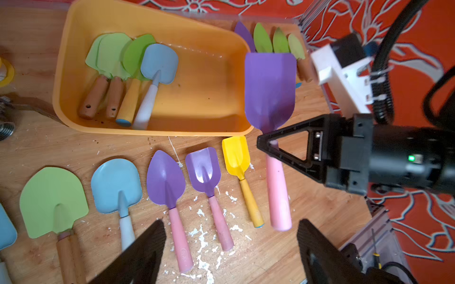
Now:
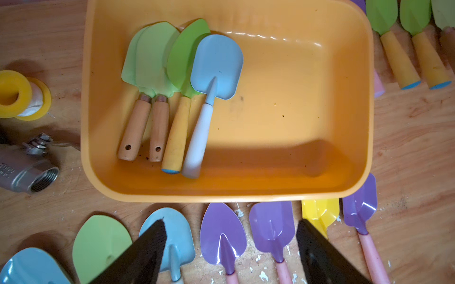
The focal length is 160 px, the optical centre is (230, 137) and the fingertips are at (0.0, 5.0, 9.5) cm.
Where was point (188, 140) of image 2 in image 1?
[138, 105]
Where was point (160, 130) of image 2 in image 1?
[116, 97]
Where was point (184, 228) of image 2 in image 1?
[133, 175]
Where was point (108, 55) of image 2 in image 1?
[77, 44]
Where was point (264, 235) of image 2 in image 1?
[199, 177]
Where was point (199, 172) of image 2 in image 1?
[147, 126]
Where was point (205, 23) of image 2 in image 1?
[152, 37]
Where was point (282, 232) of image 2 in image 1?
[211, 174]
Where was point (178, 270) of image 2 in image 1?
[126, 210]
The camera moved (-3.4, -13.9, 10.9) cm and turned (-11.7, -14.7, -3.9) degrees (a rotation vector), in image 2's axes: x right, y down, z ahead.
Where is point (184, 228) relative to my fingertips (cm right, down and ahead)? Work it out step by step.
Match in image 1: (133, 175)
Lens distortion: small
With the camera's turn undone = (133, 175) rotated by (11.7, 14.7, 3.9) degrees = (183, 135)
Shift in y = 135 - 228 = -93 px
Pixels from centre = 135 - 137 = -2 px
Depth = (focal length * move down - pixels from centre * move ahead) / shift = (160 * (-13.9) - (-2) * 10.9) / (-93) = (-2224 - (-21.8)) / (-93) = -2202.2 / (-93) = 23.7 cm
Right of the camera: about -6.8 cm
Down from the camera: about 12.7 cm
Offset = (right, down, depth) - fingertips = (-6.8, 12.7, 23.7) - (0.0, 5.0, 9.5) = (-6.8, 7.7, 14.2) cm
Between the fingers? no
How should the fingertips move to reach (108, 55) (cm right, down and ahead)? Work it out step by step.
Match in image 1: (77, 44)
Lens distortion: small, but non-square pixels can throw off triangulation
Depth by eye: about 19.4 cm
Right of the camera: about -14.9 cm
Down from the camera: about -9.3 cm
Offset = (right, down, depth) - fingertips = (-14.9, -9.3, 19.4) - (0.0, 5.0, 9.5) = (-14.9, -14.3, 9.9) cm
Between the fingers? no
